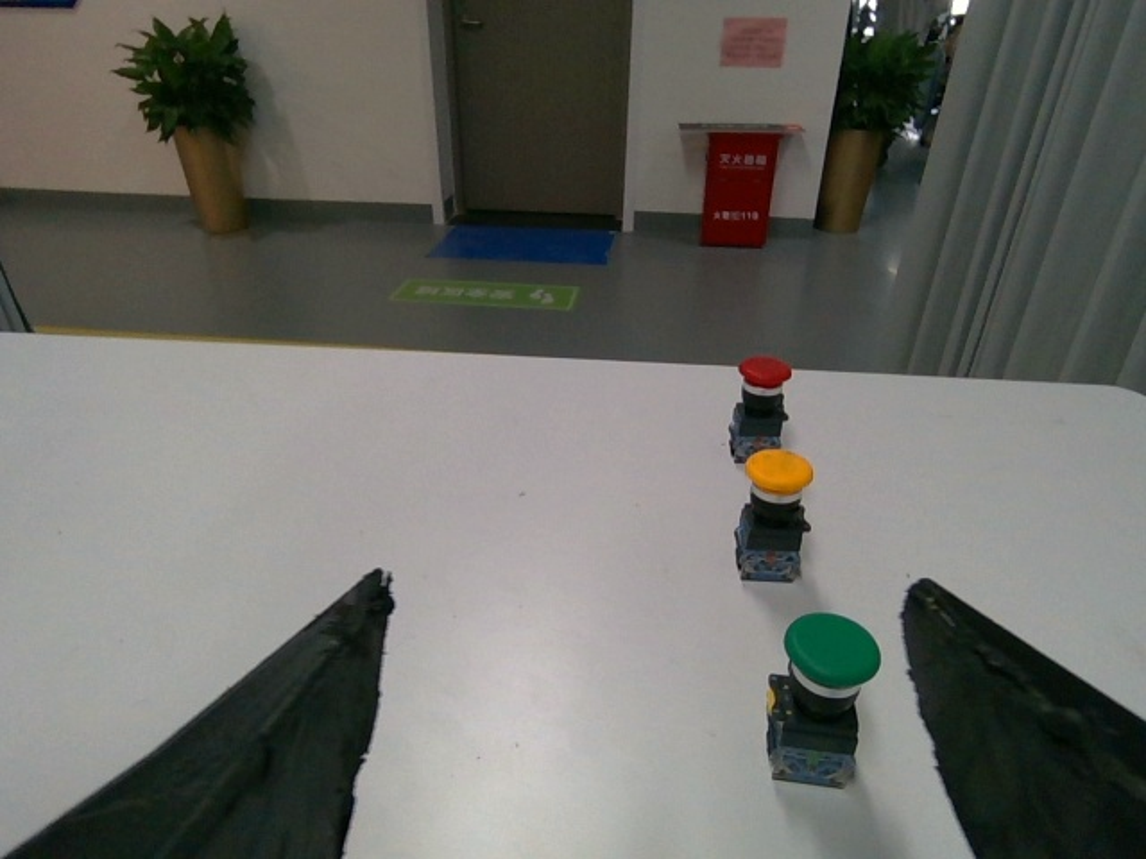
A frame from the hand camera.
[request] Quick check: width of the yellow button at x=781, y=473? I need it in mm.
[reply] 36 millimeters
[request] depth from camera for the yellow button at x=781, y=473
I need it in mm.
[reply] 395 millimeters
